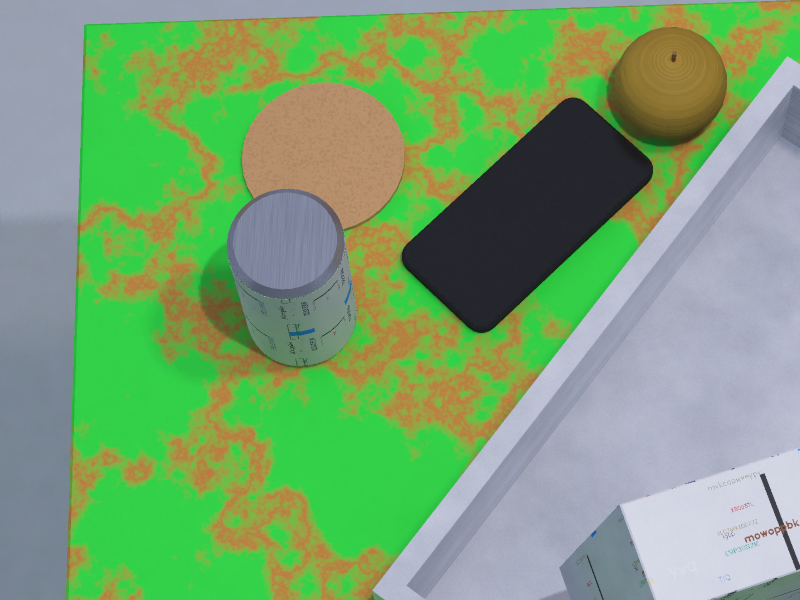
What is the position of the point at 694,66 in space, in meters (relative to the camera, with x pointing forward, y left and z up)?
(1.475, -0.175, 0.138)

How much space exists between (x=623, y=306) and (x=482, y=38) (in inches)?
9.16

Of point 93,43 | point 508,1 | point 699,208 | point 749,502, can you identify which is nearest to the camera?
point 749,502

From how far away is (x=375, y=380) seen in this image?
1.478m

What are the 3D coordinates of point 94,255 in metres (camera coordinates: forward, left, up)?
(1.514, 0.186, 0.027)

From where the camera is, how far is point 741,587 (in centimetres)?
119.0

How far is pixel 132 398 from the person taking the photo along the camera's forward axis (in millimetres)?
1481

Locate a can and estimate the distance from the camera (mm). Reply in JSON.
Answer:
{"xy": [293, 276], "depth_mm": 1373}

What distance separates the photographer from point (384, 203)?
1.514 metres

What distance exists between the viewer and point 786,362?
1.468 metres

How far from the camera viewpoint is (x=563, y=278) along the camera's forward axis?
149.6 cm

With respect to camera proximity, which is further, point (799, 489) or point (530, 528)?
point (530, 528)

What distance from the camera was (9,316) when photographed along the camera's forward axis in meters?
2.513

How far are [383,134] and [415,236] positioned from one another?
72 millimetres

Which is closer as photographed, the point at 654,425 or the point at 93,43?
the point at 654,425

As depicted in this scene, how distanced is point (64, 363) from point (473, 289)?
1077 mm

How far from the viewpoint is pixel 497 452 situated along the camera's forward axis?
4.531 ft

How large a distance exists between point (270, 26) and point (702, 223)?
305 millimetres
